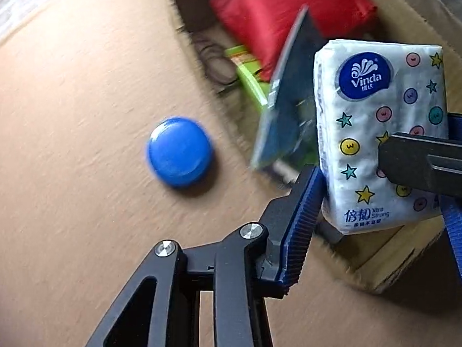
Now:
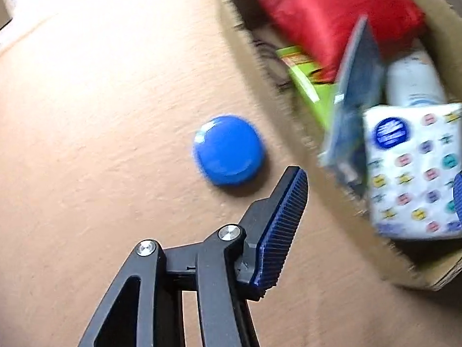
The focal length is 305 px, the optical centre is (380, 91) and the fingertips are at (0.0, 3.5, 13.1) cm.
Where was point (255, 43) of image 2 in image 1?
[201, 44]
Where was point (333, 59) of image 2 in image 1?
[272, 57]
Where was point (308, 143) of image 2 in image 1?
[242, 143]
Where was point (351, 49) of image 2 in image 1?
[288, 46]
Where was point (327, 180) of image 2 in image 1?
[263, 182]
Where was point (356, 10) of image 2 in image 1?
[300, 6]
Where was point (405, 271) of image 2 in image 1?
[345, 273]
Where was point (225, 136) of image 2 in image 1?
[176, 137]
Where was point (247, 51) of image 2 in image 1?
[189, 53]
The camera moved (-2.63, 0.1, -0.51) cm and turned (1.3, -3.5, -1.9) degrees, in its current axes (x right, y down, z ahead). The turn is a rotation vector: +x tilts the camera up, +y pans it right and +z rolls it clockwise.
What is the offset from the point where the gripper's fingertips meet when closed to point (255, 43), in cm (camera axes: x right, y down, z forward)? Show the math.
In image 1: (201, 44)
Lens distortion: too large to triangulate
Depth ~ 24.0 cm
Right of the camera ~ -10.5 cm
Down from the camera ~ -4.1 cm
Offset = (right, down, depth) - fingertips = (-10.5, -4.1, 24.0) - (0.0, 3.5, 13.1) = (-10.5, -7.6, 10.9) cm
Would closing now pinch that exact spot? no
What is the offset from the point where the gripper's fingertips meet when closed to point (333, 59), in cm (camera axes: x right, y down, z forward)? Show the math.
In image 1: (272, 57)
Lens distortion: too large to triangulate
Depth ~ 20.2 cm
Right of the camera = (x - centre x) * depth / focal length = (333 - 380) * 20.2 / 305 = -3.1 cm
Down from the camera = (y - centre y) * depth / focal length = (59 - 91) * 20.2 / 305 = -2.1 cm
Offset = (right, down, depth) - fingertips = (-3.1, -2.1, 20.2) - (0.0, 3.5, 13.1) = (-3.1, -5.6, 7.1) cm
Would closing now pinch that exact spot? no
